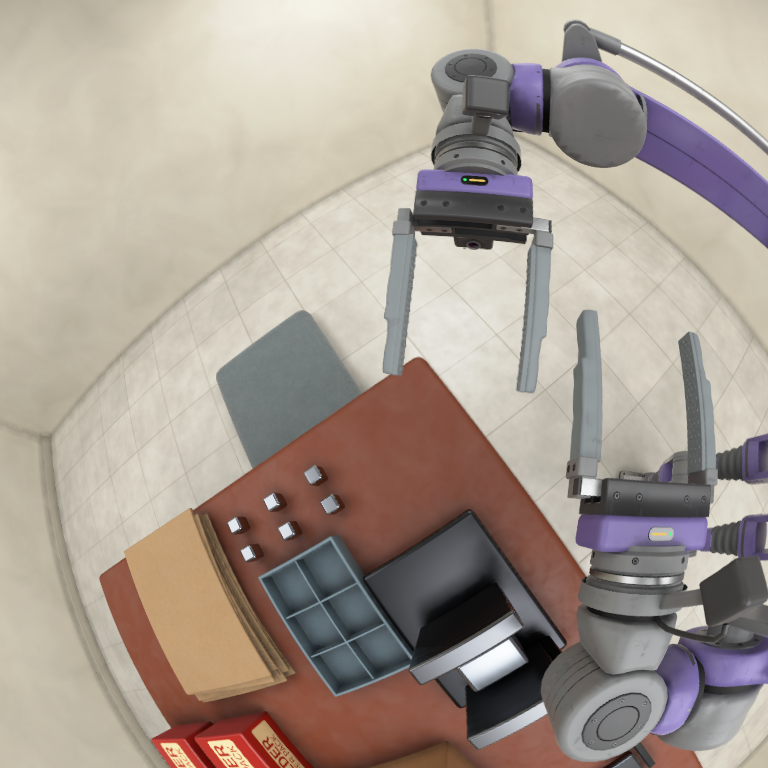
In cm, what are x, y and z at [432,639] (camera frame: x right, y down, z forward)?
(5.4, 28.2, 29.5)

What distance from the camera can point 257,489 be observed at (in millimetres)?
504

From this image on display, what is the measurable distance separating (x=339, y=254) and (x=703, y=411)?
168.8cm

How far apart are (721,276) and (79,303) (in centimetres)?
352.2

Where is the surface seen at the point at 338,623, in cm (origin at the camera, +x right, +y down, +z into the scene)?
(-6.4, 33.8, 38.9)

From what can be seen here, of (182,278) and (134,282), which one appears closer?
(134,282)

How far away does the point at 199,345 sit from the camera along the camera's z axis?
1.61 m

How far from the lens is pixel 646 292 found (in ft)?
4.06

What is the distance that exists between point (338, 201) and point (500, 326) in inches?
48.72

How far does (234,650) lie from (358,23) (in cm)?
226.3

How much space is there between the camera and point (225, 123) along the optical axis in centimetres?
113.3

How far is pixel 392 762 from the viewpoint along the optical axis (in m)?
0.29

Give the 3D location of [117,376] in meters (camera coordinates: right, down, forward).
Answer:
(-1.729, -0.049, 1.707)

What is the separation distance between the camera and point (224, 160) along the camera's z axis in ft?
4.24

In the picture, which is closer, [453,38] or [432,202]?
[432,202]

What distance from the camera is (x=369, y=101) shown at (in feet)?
4.62

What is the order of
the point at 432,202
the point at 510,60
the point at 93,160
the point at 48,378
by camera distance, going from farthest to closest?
the point at 48,378
the point at 510,60
the point at 93,160
the point at 432,202

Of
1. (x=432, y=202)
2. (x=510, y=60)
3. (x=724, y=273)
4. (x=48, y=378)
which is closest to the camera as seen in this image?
(x=432, y=202)

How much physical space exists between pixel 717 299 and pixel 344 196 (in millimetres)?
2251

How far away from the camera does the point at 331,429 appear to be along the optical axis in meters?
0.52

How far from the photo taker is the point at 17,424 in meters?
1.40

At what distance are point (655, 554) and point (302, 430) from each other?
1192 mm
